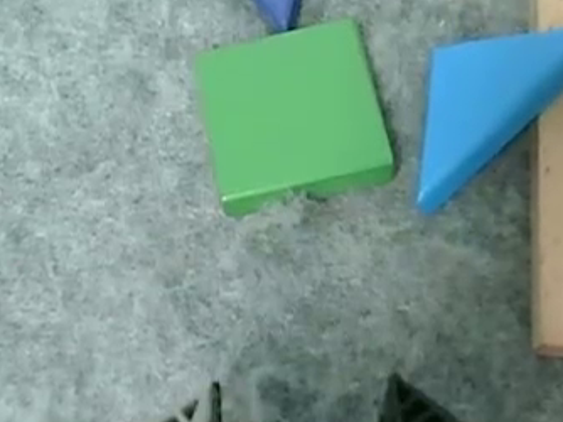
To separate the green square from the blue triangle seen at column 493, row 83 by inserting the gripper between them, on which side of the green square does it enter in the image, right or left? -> right
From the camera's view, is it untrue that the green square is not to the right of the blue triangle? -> no
